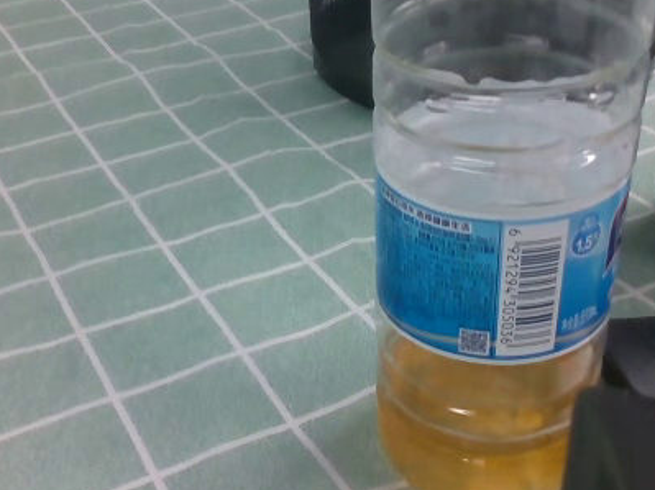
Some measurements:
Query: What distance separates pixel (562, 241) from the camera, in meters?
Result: It's roughly 0.239 meters from the lens.
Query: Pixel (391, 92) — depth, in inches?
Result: The camera is 9.4 inches from pixel (391, 92).
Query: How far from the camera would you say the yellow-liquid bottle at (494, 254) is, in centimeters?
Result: 24.0 centimeters or so.
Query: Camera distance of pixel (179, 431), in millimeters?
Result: The depth is 323 millimeters.
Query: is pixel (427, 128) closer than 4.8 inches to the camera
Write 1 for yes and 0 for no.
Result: 0
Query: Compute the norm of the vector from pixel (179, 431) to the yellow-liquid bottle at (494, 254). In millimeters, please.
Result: ~135 millimeters
